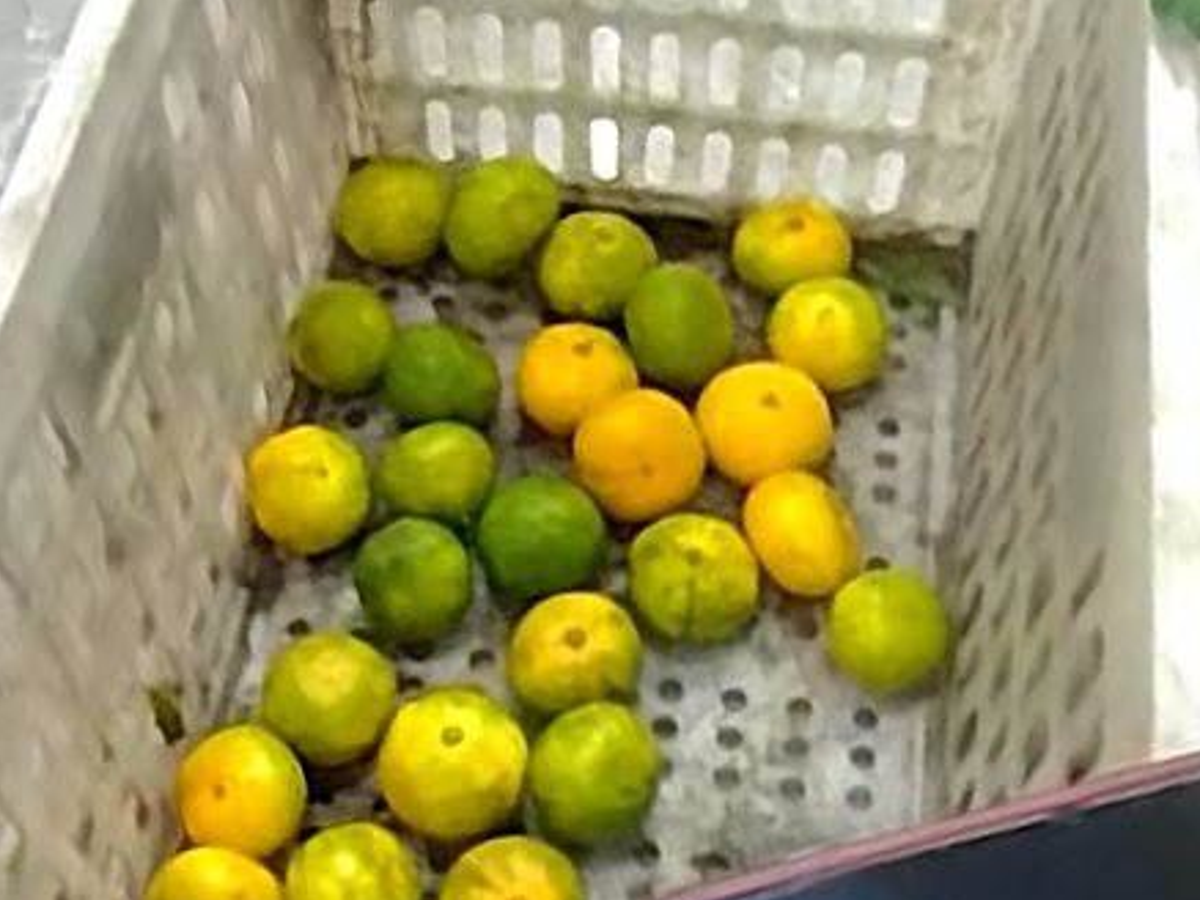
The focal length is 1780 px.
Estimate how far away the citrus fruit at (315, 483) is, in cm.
79.5
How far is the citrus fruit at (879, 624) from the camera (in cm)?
74.7
